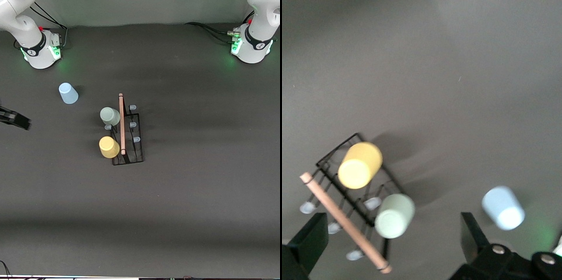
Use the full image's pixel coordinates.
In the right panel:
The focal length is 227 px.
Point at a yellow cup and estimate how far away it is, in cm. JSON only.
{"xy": [359, 165], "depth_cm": 39.5}
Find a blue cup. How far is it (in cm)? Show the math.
Position in the image: (502, 207)
Edge pixels: (490, 189), (515, 226)
Size in the image = sqrt((515 - 490)**2 + (226 - 189)**2) = 45 px
Physical size ~ 10.5 cm
Distance = focal length * physical size / size in the image = 227 * 10.5 / 45 = 53.0 cm
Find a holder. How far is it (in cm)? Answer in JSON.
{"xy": [350, 195], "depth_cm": 58.5}
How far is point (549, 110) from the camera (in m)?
0.53
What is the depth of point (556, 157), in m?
0.56
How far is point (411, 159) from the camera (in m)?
0.56
